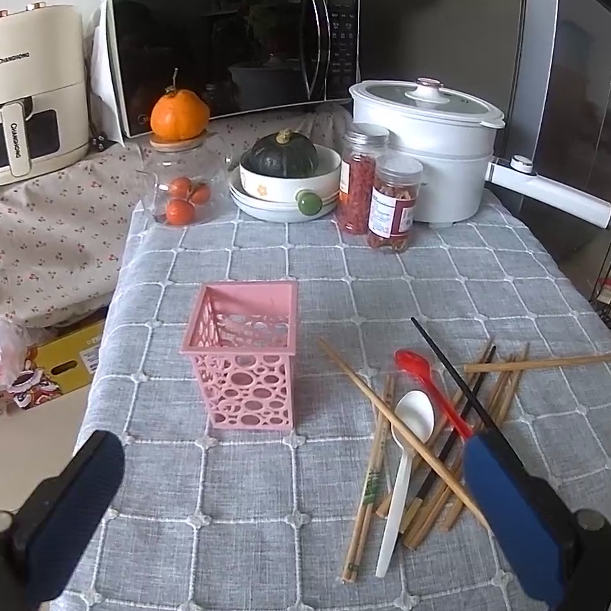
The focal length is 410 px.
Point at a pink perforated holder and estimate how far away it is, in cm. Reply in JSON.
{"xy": [219, 350], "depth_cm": 25.9}
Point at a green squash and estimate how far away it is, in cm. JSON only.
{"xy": [285, 153], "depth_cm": 52.5}
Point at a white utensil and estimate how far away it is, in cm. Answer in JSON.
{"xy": [414, 410], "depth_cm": 32.8}
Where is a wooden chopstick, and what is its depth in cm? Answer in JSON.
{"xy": [374, 472], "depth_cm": 28.8}
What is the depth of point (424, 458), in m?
0.288
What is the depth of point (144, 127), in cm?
54.9
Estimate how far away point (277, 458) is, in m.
0.306
